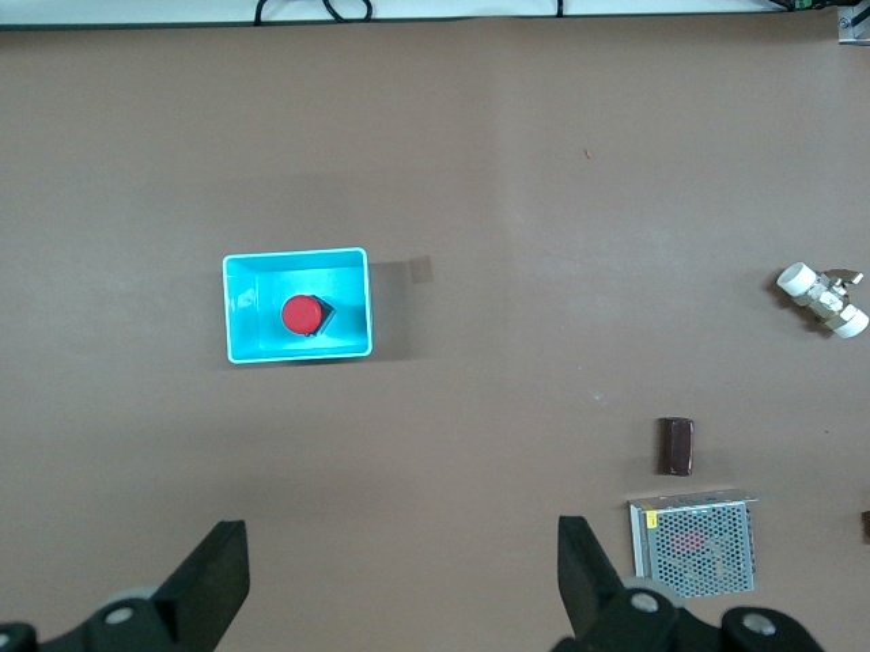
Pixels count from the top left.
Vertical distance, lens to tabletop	0.596 m
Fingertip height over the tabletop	0.433 m
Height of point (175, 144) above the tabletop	0.000 m
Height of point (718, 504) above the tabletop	0.023 m
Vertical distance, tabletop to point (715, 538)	0.024 m
